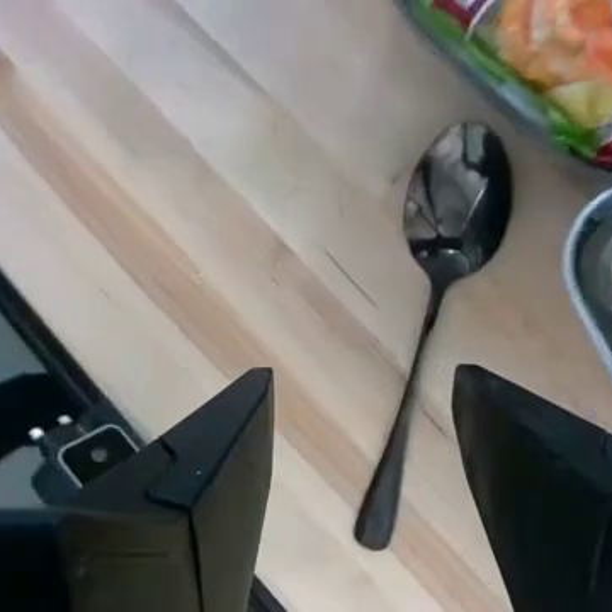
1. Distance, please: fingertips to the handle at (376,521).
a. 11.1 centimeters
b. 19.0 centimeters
b
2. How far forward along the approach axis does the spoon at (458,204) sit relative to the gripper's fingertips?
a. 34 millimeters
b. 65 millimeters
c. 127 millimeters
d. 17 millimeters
c
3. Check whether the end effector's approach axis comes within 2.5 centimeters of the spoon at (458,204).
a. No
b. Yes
a
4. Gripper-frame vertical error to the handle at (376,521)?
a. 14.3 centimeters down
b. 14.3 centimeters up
a
